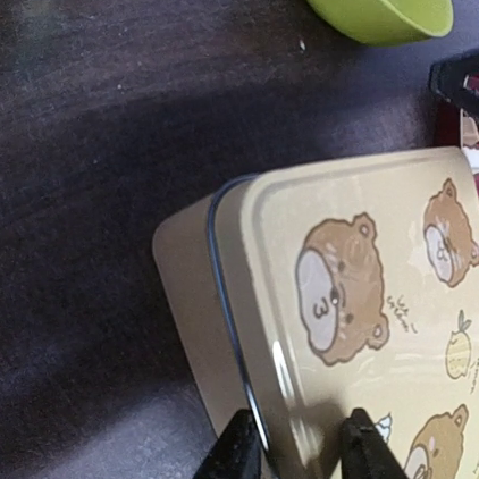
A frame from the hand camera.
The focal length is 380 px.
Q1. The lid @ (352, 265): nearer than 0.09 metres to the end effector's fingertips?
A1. Yes.

